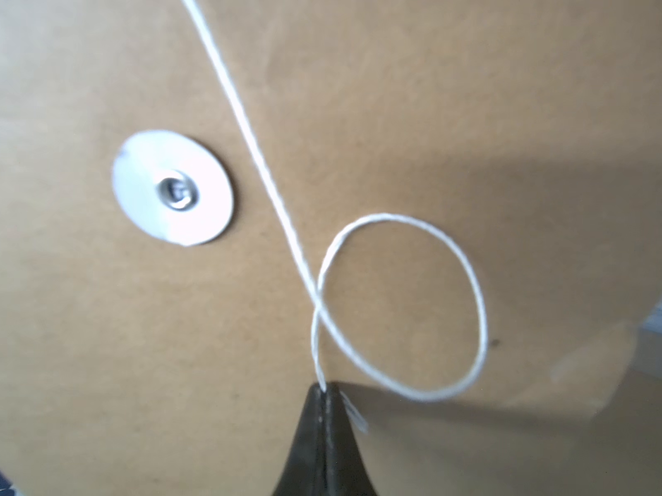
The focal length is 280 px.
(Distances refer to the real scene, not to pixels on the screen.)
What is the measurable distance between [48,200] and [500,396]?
16.6 cm

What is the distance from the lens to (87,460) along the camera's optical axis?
125 millimetres

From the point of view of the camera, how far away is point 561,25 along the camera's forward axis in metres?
0.06

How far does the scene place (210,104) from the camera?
70 mm

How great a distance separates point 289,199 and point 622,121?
0.09 metres

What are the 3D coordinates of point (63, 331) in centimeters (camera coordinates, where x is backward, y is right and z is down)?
(-10.0, -9.8, 2.9)

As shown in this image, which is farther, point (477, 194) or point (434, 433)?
point (434, 433)

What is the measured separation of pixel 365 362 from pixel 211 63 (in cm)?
9.9

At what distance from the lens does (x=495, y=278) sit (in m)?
0.09

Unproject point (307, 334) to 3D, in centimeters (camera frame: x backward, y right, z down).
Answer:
(-10.0, -0.9, 2.9)

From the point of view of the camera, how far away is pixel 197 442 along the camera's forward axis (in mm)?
120

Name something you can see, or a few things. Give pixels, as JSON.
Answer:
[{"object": "string", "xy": [478, 301]}]

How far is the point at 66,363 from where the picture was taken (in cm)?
10.5

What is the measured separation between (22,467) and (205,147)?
6.65 inches

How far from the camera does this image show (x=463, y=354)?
101 millimetres

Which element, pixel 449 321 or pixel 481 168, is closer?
pixel 481 168

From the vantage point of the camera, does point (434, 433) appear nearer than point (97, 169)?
No

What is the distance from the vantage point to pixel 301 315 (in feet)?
0.32
